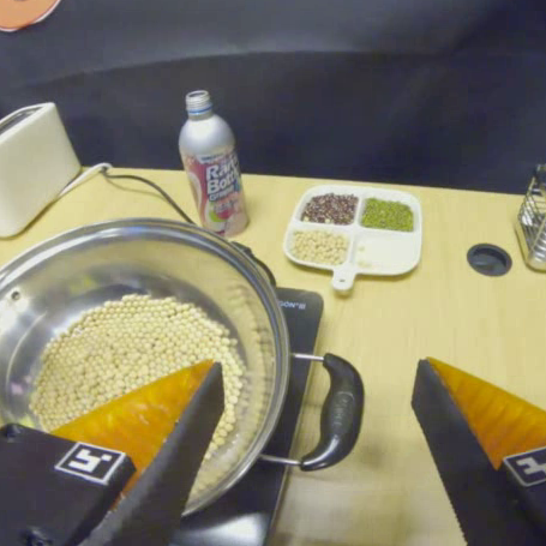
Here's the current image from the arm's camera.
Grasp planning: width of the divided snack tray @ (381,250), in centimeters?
16.1 cm
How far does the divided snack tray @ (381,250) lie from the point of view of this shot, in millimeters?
428 mm
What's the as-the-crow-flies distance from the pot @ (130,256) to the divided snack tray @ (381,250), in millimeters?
264 mm
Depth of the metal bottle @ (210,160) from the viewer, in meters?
0.409 m
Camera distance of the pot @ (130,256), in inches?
11.2 in
